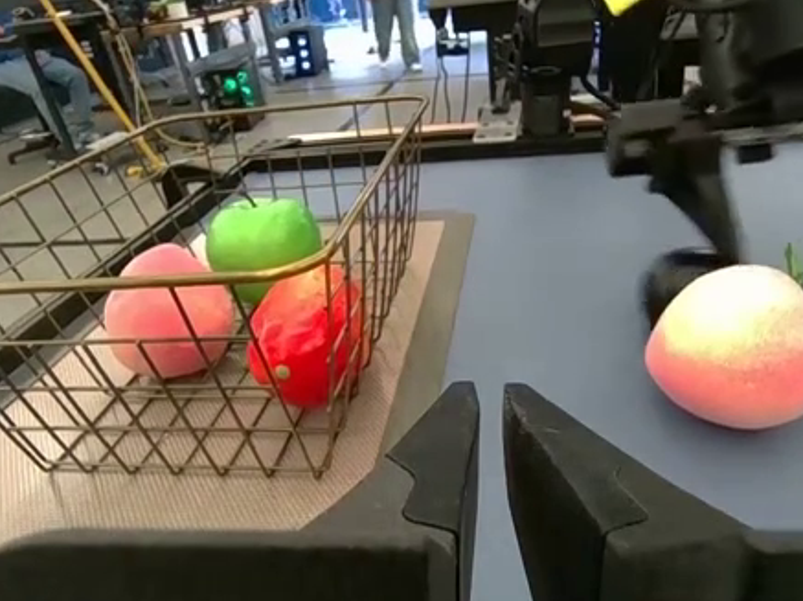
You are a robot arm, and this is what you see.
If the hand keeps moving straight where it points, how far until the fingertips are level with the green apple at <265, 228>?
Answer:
Only counting the approach direction, the green apple at <265, 228> is forward of the fingertip plane by 310 mm.
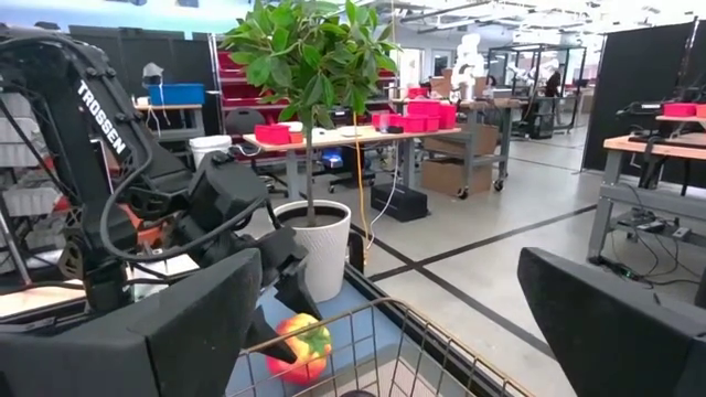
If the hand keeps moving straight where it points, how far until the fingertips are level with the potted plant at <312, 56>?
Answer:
Only counting the approach direction, the potted plant at <312, 56> is forward of the fingertip plane by 375 mm.
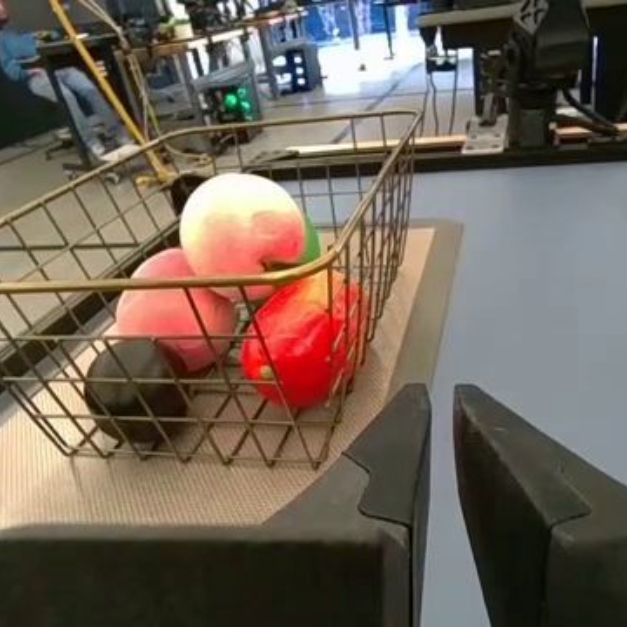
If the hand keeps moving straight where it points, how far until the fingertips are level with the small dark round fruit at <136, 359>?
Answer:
Only counting the approach direction, the small dark round fruit at <136, 359> is forward of the fingertip plane by 197 mm.
